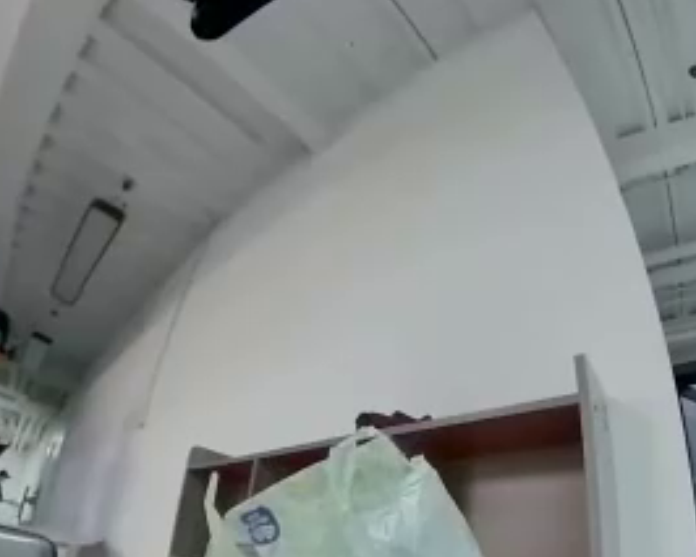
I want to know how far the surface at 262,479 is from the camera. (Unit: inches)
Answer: 26.0 inches
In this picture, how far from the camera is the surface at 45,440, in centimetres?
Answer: 361.4 centimetres
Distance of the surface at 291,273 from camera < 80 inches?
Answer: yes
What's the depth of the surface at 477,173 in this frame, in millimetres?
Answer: 983 millimetres
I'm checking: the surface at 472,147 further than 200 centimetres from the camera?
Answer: no
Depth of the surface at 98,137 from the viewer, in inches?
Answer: 85.9 inches
